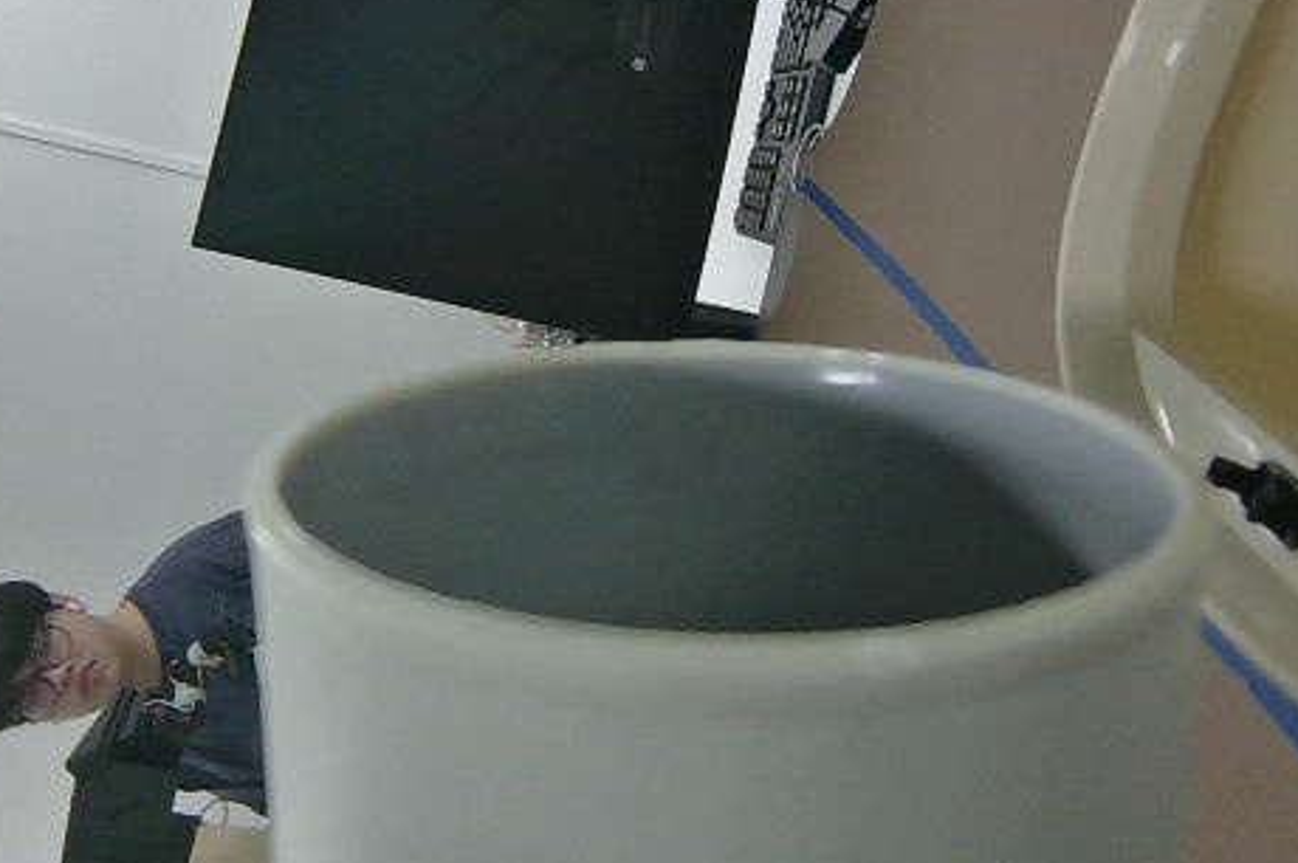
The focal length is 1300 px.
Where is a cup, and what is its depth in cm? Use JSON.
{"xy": [912, 700], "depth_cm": 8.5}
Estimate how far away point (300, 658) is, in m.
0.10
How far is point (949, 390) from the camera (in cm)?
14.8
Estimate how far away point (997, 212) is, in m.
0.54
